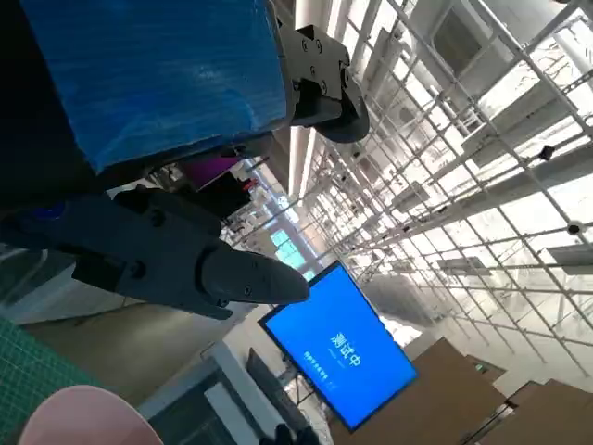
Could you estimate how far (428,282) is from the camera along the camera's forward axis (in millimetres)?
5730

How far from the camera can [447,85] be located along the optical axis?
3.178 m

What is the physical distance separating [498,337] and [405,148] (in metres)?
2.828

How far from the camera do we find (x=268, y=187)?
5821 mm

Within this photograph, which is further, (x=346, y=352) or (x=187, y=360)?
(x=187, y=360)

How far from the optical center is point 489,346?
484.6 cm

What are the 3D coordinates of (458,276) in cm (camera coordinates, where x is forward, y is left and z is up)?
(510.6, -229.9, -73.1)

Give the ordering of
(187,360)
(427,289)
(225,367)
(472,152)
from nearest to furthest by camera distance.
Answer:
(225,367), (187,360), (472,152), (427,289)

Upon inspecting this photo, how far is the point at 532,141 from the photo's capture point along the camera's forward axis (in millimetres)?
2884

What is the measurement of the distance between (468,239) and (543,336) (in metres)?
1.358

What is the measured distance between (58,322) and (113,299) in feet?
1.241

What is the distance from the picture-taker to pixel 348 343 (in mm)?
1172

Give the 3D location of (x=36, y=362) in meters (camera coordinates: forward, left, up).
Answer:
(0.437, 0.314, -0.167)

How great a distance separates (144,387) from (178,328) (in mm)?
875

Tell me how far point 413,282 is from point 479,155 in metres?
3.039

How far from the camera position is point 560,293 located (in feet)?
11.993

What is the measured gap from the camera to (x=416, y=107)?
3779mm

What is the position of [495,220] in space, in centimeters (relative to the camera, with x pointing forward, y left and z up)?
(392.4, -217.3, 5.1)

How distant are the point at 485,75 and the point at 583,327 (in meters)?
2.710

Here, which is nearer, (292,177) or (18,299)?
(18,299)

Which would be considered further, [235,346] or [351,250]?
[351,250]

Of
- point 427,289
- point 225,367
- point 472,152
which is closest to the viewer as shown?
point 225,367

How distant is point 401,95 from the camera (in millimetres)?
3903
